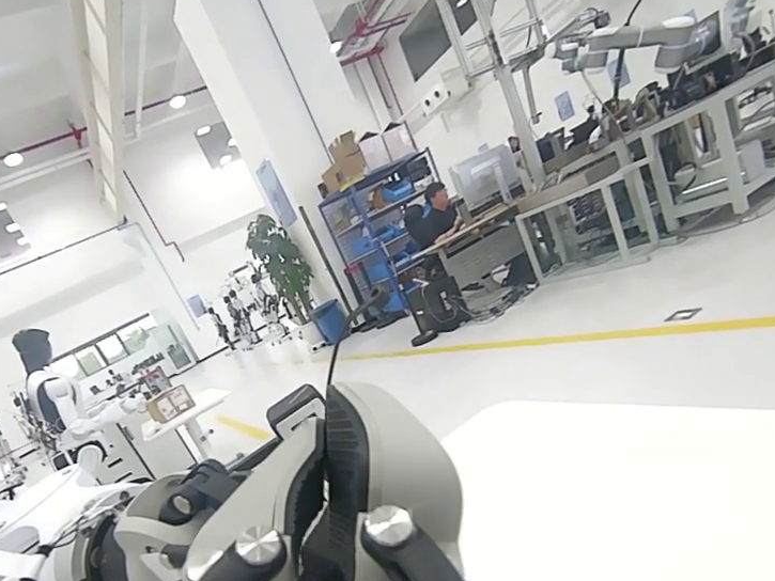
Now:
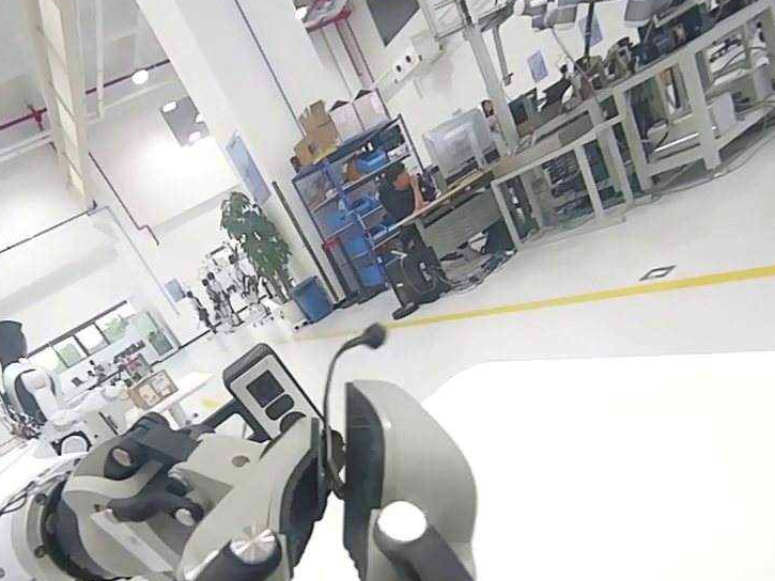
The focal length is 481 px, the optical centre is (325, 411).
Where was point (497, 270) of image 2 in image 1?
[518, 303]
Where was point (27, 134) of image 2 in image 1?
[66, 150]
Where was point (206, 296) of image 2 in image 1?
[227, 313]
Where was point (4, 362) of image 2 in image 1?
[29, 369]
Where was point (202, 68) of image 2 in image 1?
[238, 96]
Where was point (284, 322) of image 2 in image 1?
[303, 342]
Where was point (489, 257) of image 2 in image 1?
[510, 290]
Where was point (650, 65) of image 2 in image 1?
[679, 110]
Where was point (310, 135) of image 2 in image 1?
[338, 163]
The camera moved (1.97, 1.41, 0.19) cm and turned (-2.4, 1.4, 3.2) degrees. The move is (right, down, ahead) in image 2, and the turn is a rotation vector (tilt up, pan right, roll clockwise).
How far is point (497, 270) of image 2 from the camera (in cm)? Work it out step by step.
Same point in image 1: (518, 303)
Lens distortion: small
Without the rotation = (518, 303) rotated by (2.4, -1.4, -3.2) degrees = (500, 272)
Shift in x = 500 - 497 = 3 px, too small to triangulate
Estimated depth ≈ 378.5 cm
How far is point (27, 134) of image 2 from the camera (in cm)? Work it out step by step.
Same point in image 1: (66, 150)
Lens distortion: small
Without the rotation = (66, 150) rotated by (2.4, -1.4, -3.2) degrees = (29, 135)
Shift in x = 29 - 27 = 2 px, too small to triangulate
Estimated depth ≈ 621.6 cm
